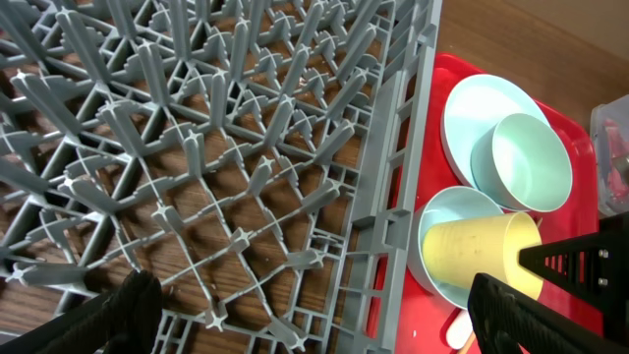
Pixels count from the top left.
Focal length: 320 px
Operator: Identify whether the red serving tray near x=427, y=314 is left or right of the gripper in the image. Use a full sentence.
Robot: With the gripper as reference, the red serving tray sits to the right.
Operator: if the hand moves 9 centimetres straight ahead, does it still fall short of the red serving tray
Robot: yes
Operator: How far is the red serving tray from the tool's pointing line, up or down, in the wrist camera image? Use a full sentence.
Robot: To bring the jaws onto the red serving tray vertically in the wrist view, the gripper should travel 19.5 centimetres down.
